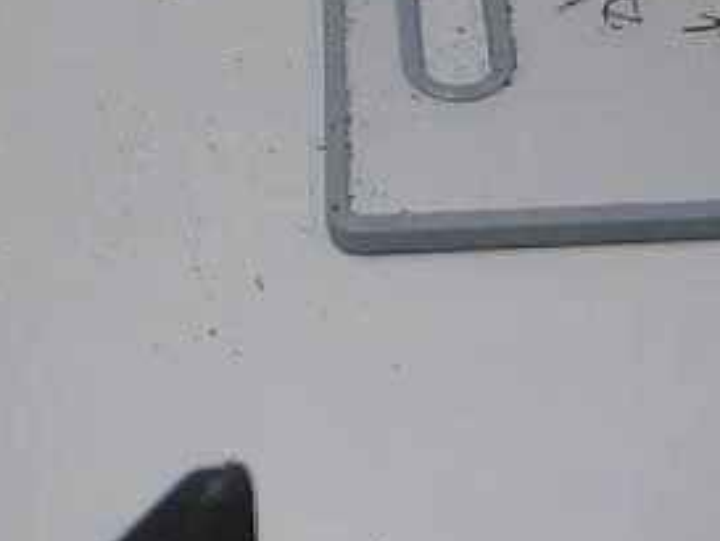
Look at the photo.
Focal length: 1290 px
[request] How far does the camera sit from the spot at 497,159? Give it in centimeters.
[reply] approx. 43.0 cm
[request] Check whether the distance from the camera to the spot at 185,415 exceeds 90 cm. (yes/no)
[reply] no
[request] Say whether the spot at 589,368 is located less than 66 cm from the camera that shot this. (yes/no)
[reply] yes
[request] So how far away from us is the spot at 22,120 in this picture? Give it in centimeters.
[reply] approx. 46.1 cm
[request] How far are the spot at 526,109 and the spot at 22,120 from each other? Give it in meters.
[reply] approx. 0.174 m
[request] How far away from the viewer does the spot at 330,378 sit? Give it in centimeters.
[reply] approx. 38.9 cm
